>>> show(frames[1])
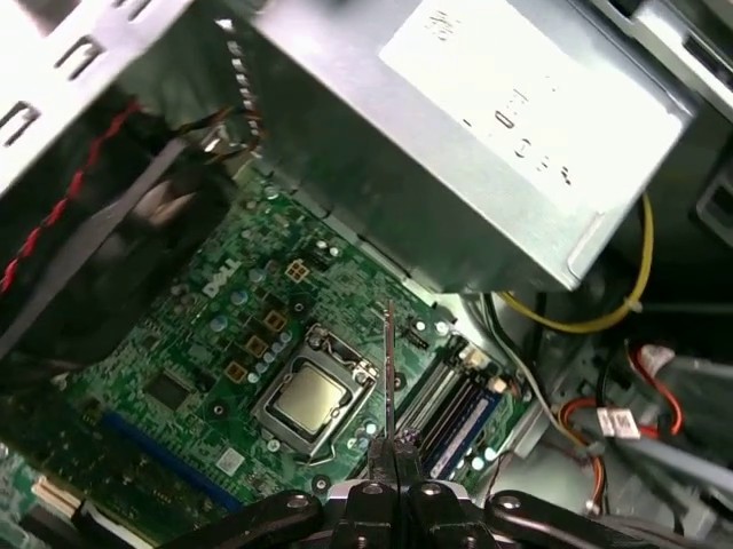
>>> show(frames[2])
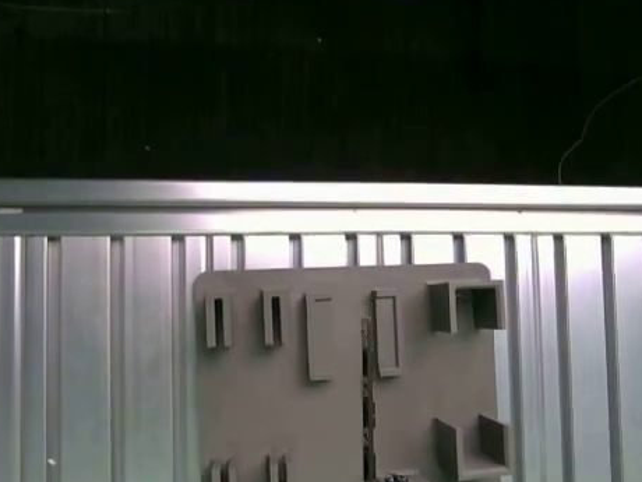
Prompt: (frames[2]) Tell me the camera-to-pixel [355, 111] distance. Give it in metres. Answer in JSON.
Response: {"result_m": 1.209}

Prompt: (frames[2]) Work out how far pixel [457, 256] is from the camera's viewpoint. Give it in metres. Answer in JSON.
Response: {"result_m": 0.401}

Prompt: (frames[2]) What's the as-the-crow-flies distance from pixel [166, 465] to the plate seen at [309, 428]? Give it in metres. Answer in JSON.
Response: {"result_m": 0.097}

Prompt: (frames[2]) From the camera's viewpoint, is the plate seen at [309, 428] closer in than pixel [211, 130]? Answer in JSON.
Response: {"result": true}

